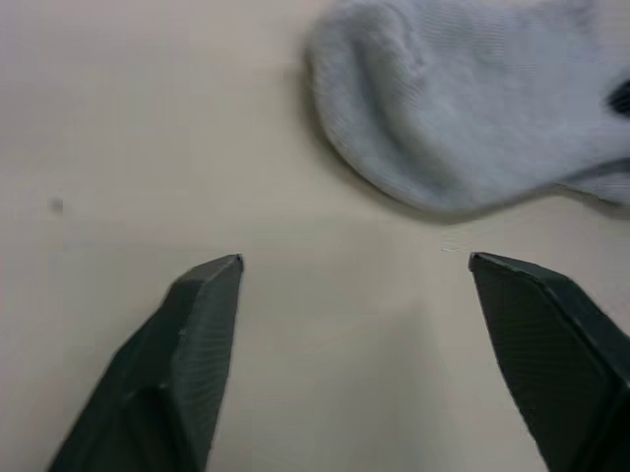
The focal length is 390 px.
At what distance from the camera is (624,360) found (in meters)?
0.057

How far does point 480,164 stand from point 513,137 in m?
0.026

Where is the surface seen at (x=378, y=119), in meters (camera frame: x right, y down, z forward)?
(0.022, -0.039, 0.131)

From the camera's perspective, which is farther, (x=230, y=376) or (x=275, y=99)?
(x=275, y=99)

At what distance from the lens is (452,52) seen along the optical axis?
144 millimetres

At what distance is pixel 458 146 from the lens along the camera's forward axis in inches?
5.23

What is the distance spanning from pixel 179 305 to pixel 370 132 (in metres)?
0.087

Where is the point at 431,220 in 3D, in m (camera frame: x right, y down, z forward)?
(0.041, -0.005, 0.137)

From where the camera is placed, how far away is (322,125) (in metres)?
0.136

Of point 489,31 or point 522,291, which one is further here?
point 489,31

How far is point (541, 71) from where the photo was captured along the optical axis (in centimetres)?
16.8

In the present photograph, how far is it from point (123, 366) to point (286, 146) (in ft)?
0.292

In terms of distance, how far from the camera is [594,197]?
0.173m

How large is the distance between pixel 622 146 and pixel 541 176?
0.166 ft

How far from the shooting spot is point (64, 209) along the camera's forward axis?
10.0 centimetres

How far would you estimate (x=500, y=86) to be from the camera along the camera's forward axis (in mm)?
155

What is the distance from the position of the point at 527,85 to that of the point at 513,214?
0.057m

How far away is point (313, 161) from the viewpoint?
0.429 ft

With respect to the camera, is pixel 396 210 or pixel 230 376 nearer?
pixel 230 376

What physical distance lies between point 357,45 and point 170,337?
10.9cm

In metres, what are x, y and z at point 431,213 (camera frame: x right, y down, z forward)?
(0.042, -0.007, 0.138)
